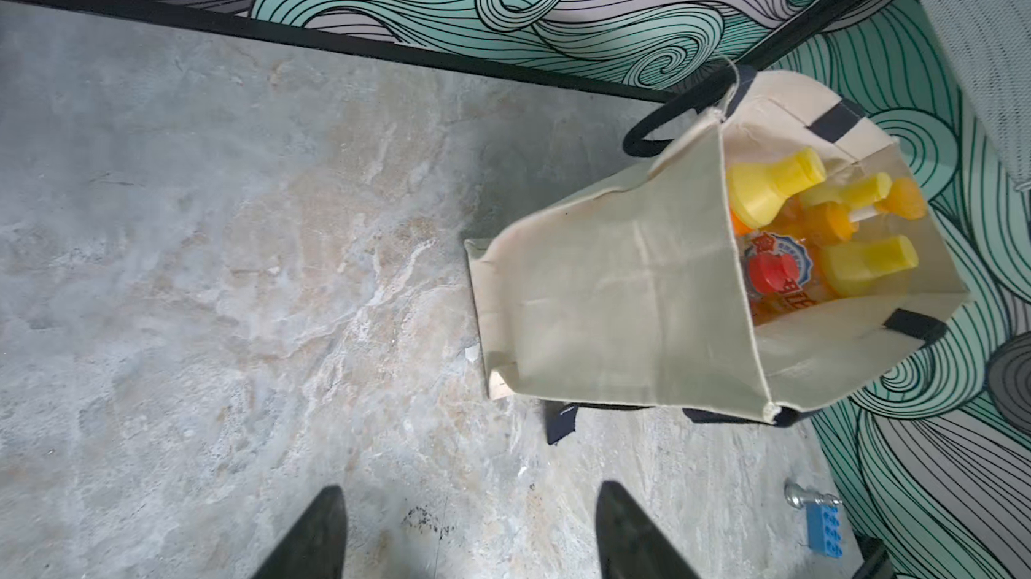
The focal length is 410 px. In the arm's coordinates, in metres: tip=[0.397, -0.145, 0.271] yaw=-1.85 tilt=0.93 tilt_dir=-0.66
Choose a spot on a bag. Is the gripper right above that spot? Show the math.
Bag: at (610, 296)
Where the gripper would land: (315, 455)
Error right in the image ≈ 0.149 m
Error up in the image ≈ 0.091 m
Image right, in the arm's axes = (cos(yaw), sin(yaw)) = (cos(-1.85), sin(-1.85)) = (-0.276, -0.961)
Image up, in the arm's axes = (-sin(yaw), cos(yaw)) = (0.961, -0.276)
Move = error right · image right + error up · image up = 0.149 · (-0.276, -0.961) + 0.091 · (0.961, -0.276) = (0.046, -0.168) m
Target = tip + move = (0.397, -0.145) + (0.046, -0.168) = (0.443, -0.313) m
Distance to move = √(0.046² + (-0.168)²) = 0.174 m
Lined up (within 0.02 m)? 0.174 ≥ 0.02, so no
